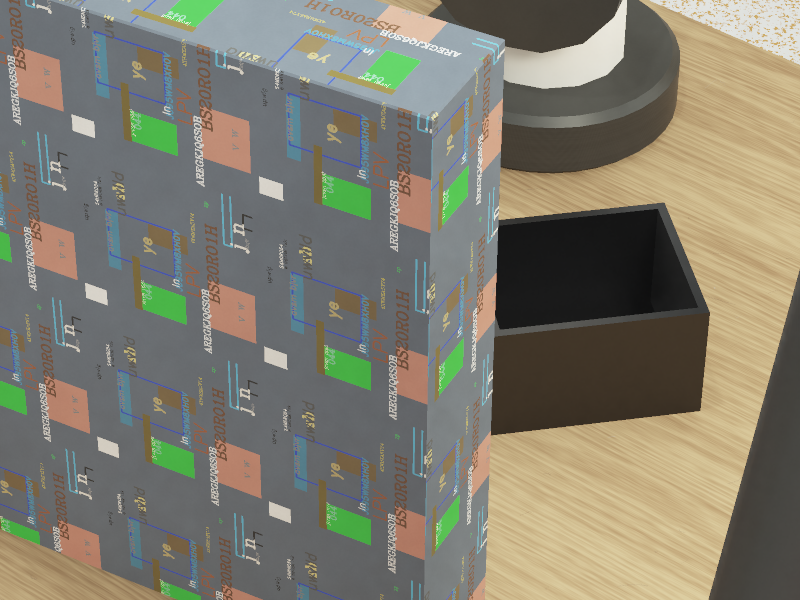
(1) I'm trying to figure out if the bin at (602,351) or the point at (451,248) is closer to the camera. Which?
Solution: The point at (451,248).
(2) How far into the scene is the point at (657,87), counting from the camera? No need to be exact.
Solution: 1453mm.
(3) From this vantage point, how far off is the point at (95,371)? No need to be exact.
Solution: 1157mm.
